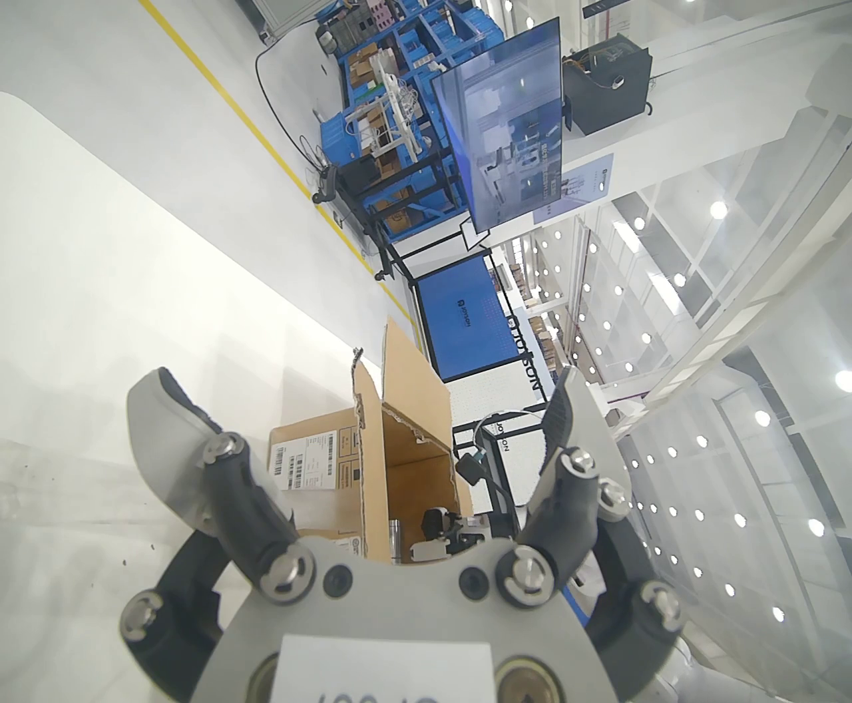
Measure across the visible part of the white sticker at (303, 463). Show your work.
Physical size: about 5.6 cm
Opposite edges: (303, 438), (303, 488)
Apparent size = 488 - 438 = 50 px
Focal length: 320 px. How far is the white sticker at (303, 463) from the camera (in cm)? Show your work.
Depth = focal length * physical size / apparent size = 320 * 5.6 / 50 = 35.8 cm
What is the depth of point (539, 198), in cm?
277.9
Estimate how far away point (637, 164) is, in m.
3.076
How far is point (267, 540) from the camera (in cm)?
6.8
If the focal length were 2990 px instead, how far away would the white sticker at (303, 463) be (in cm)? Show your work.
Depth = focal length * physical size / apparent size = 2990 * 5.6 / 50 = 334.9 cm
